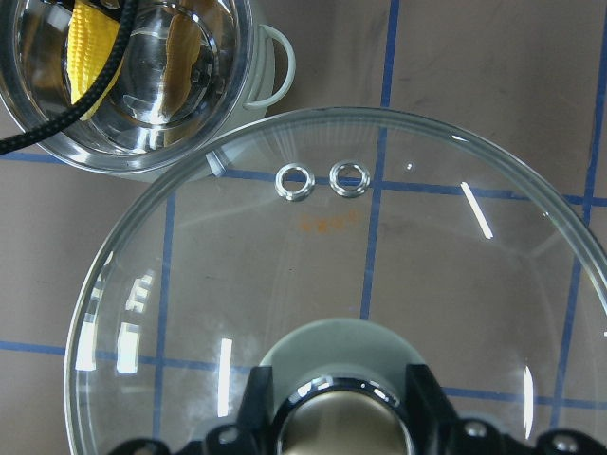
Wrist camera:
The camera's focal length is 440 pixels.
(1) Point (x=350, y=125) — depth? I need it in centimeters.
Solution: 20.2cm
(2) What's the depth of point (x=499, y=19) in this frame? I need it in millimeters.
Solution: 483mm
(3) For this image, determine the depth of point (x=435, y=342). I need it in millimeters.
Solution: 516mm
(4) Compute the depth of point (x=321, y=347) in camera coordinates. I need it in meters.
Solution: 0.155m
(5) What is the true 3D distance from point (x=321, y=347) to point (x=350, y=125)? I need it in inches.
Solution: 4.0in
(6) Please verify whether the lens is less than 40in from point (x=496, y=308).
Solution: yes
